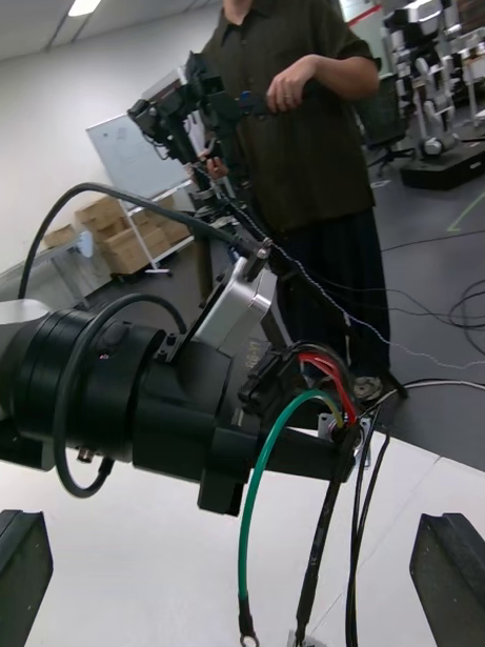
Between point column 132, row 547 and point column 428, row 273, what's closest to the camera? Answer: Point column 132, row 547
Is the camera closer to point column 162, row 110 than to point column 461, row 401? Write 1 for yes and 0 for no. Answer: 1
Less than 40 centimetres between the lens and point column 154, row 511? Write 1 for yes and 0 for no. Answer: 0
